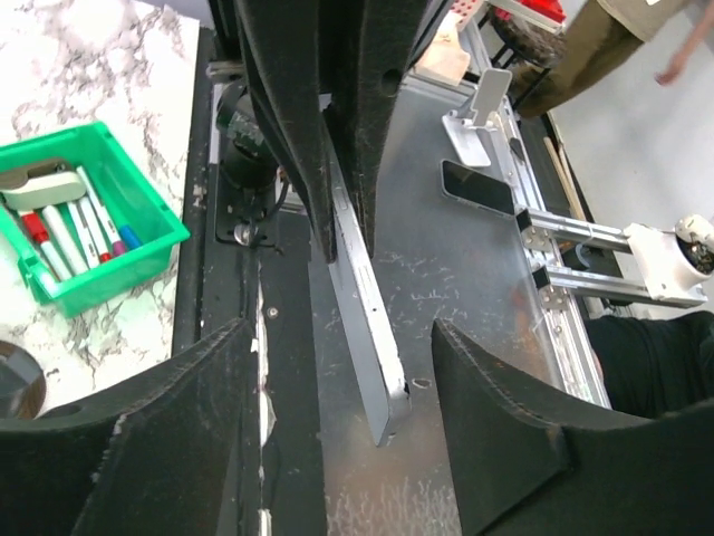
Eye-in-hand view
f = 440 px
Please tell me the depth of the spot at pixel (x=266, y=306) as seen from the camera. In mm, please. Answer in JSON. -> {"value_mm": 483}
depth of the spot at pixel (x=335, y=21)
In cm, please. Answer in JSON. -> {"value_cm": 13.9}
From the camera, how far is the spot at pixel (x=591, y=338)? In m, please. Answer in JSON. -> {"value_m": 0.860}
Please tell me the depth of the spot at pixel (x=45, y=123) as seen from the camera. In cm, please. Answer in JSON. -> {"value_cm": 46.4}
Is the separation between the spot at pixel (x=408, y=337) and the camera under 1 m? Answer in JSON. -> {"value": true}
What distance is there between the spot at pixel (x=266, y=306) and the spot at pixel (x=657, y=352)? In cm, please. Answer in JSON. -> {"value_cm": 79.0}
